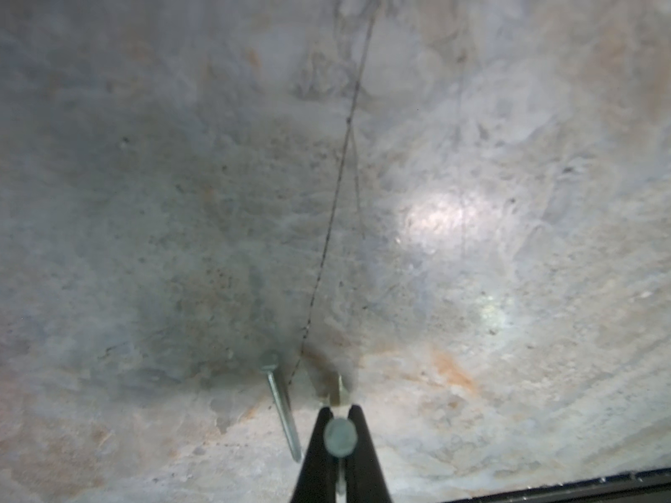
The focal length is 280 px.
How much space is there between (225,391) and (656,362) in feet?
0.508

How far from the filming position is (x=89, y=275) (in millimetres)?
71

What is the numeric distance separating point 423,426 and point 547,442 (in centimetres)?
6.3

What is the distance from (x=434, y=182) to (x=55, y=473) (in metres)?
0.171

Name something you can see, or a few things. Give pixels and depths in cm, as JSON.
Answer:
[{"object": "nail", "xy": [340, 437], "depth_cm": 7.5}]

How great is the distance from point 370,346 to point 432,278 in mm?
29

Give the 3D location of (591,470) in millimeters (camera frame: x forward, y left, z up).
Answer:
(137, -129, -103)

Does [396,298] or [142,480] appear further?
[142,480]

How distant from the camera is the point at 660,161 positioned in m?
0.065

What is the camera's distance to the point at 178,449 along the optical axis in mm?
109

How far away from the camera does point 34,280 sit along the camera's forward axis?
71 millimetres

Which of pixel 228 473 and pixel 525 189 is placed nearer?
pixel 525 189

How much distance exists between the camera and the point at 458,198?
2.64 inches

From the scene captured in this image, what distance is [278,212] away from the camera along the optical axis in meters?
0.066

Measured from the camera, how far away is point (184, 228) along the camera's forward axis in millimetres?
67

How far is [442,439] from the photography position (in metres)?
0.116

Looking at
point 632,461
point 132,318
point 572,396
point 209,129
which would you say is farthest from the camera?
point 632,461

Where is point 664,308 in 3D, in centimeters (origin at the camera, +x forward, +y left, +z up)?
(8.8, -10.5, -1.7)
